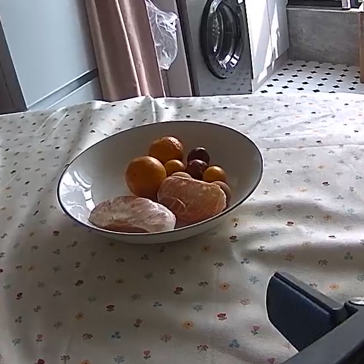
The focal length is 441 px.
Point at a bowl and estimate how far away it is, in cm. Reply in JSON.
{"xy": [250, 157], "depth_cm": 43.4}
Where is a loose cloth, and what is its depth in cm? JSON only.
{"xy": [112, 286], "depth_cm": 36.4}
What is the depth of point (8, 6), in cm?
112.5
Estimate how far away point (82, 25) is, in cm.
135.9
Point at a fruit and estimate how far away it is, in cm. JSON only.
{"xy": [163, 186], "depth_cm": 42.2}
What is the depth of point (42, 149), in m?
0.622
